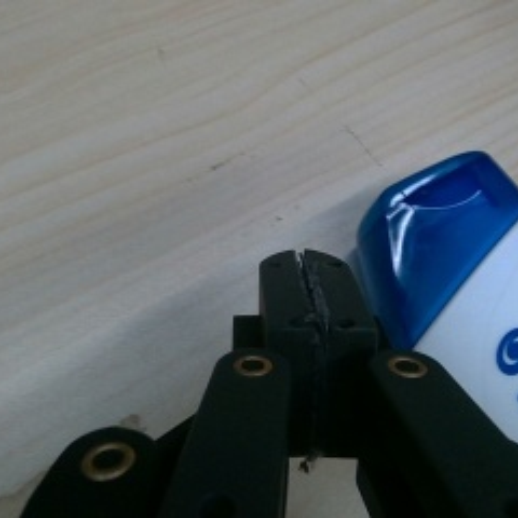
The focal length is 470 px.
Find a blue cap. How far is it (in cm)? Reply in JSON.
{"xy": [441, 216], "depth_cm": 11.0}
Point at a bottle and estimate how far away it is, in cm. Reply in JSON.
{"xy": [488, 296], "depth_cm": 10.2}
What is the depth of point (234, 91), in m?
0.16
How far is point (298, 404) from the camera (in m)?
0.08
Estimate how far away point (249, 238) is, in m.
0.14
